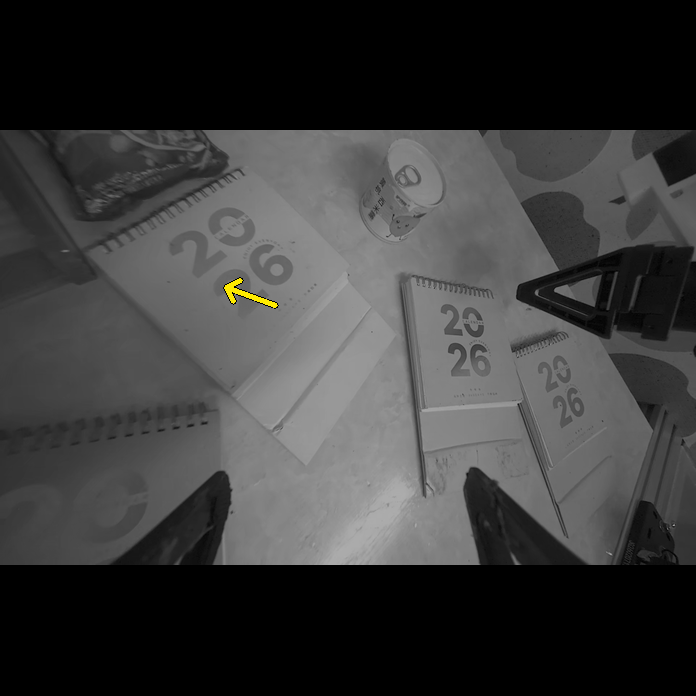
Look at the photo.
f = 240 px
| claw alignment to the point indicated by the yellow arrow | Left 95 millimetres, up 36 millimetres. |
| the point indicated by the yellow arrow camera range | 196 millimetres. |
